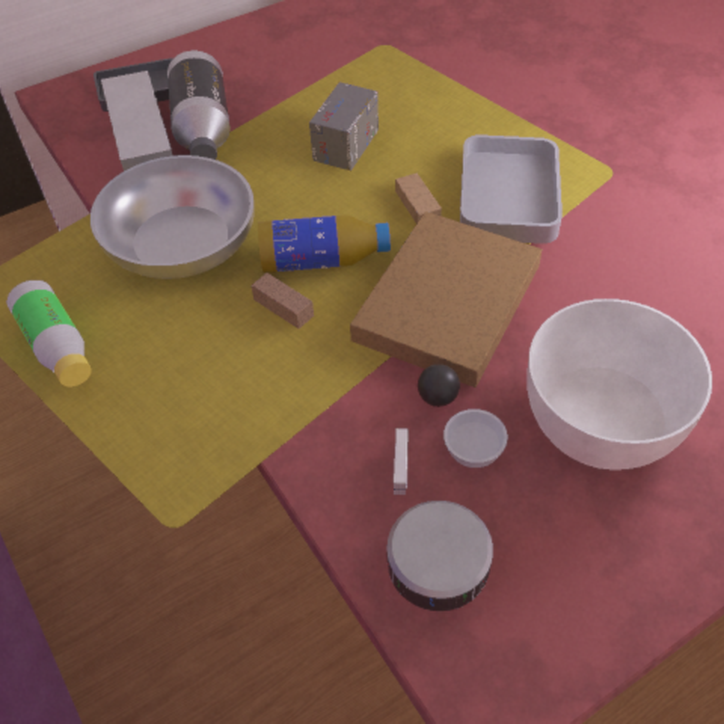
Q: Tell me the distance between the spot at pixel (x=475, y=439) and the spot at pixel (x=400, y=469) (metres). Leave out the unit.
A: 0.083
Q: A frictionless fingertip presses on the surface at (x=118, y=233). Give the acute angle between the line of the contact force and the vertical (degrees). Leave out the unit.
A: 41
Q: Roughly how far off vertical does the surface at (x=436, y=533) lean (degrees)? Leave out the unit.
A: 90
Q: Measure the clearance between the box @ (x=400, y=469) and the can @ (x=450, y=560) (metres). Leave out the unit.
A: 0.027
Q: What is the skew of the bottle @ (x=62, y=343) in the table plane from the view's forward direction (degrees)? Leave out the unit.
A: 31
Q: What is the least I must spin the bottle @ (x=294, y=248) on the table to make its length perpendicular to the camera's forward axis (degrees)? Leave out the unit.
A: 5
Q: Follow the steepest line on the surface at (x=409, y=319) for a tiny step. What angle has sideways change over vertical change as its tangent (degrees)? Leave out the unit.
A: 90
